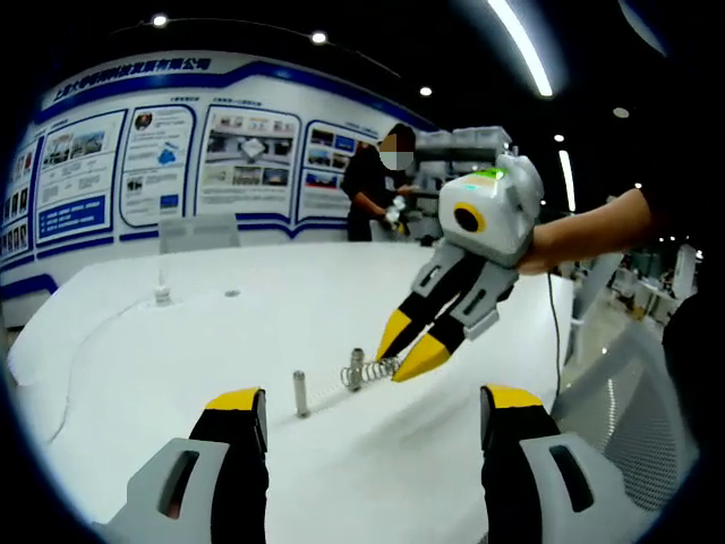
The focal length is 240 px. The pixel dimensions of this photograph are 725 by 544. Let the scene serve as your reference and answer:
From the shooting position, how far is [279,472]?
0.482 ft

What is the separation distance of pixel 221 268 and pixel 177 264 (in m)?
0.206

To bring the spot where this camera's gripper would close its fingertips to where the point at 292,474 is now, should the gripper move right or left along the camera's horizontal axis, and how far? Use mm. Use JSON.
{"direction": "left", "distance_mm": 70}

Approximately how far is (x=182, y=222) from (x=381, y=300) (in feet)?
3.172

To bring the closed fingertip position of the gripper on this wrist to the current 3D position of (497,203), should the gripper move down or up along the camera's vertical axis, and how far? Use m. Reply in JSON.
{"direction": "up", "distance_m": 0.109}

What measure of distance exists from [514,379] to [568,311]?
545mm

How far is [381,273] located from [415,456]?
0.647m

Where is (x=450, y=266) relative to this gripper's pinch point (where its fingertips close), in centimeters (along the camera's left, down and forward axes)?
(-6.7, -6.8, 8.8)

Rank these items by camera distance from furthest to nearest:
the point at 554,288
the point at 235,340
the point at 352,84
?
1. the point at 352,84
2. the point at 554,288
3. the point at 235,340

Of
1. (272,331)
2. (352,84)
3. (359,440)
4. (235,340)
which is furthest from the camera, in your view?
(352,84)

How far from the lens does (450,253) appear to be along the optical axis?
21.0cm

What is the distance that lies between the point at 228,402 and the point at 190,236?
3.677 ft

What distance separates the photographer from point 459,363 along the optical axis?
0.344 meters

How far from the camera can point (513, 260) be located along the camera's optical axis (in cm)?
16.4

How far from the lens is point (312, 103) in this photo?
1.947m

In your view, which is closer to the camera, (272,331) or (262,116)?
(272,331)

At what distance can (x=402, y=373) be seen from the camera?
17.3 centimetres

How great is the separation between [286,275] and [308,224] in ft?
6.063

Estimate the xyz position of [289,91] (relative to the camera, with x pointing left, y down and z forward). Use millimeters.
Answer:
(794, -1836, 1750)

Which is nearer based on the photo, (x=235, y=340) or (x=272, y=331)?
(x=235, y=340)

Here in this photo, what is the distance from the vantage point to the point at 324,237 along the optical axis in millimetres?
2565

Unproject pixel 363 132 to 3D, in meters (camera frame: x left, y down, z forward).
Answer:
(0.079, -1.682, 2.425)

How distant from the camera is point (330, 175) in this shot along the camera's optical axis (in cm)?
236.3

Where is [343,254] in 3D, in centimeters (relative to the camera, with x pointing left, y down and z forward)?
(11.3, -9.9, 104.1)

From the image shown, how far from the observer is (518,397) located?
82 millimetres

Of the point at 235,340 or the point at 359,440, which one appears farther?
the point at 235,340

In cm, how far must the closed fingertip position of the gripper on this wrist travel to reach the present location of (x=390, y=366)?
8.8
